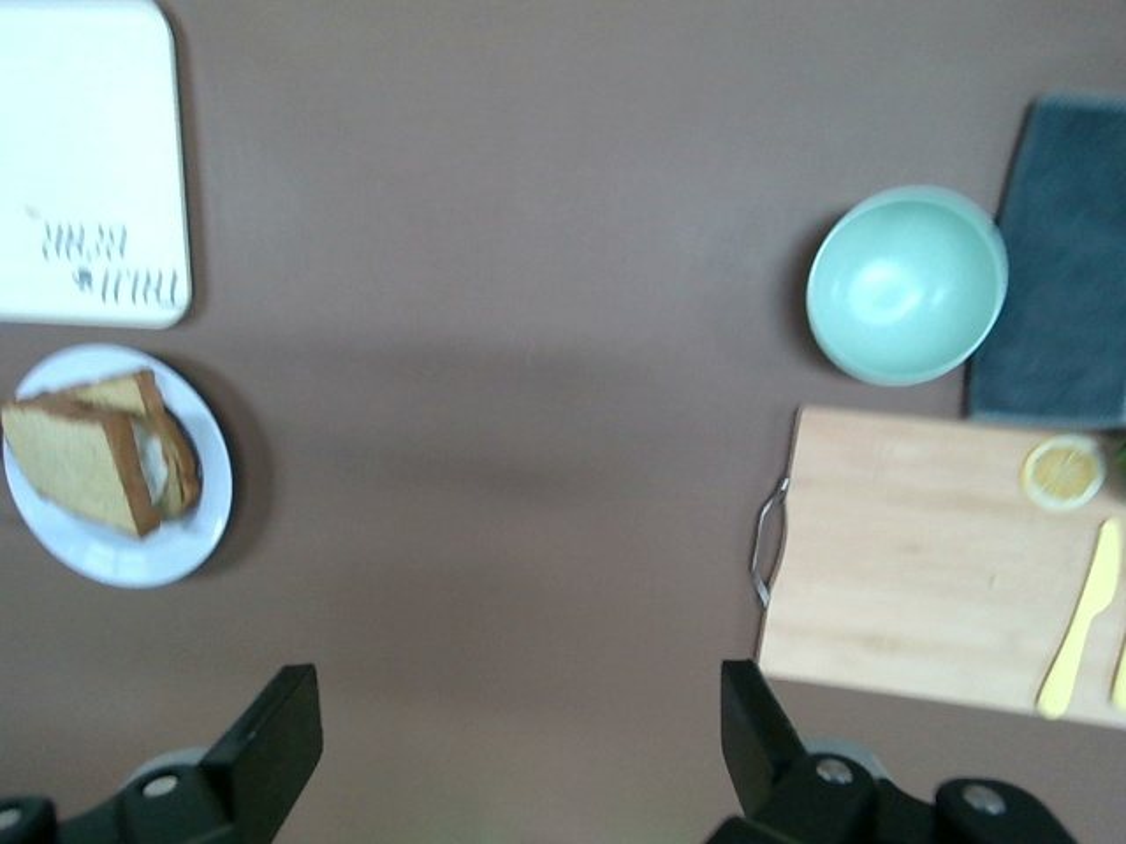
Question: Grasp planning: width of the lemon slice seen at (1065, 466)? Report lengths in cm.
Answer: 6.2 cm

Question: Give me the depth of the lemon slice seen at (1065, 466). Report lengths in cm.
Answer: 52.4 cm

Question: Along the viewing direction, how far away is the cutting board seen at (928, 584)? Report lengths in cm.
Answer: 55.7 cm

